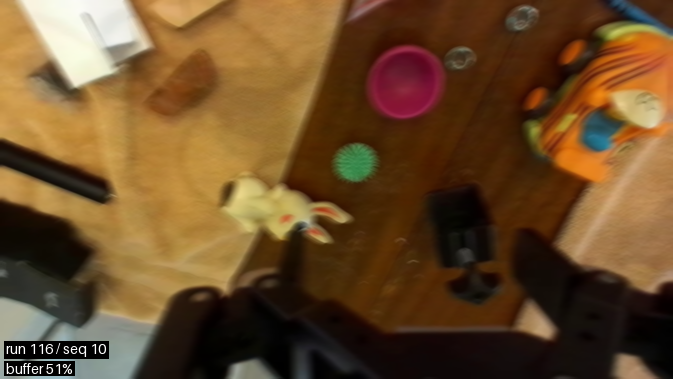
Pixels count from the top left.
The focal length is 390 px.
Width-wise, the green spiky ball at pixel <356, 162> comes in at 1.6 inches.
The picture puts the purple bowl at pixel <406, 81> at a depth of 13.4 inches.
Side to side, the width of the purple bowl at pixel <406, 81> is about 2.4 inches.
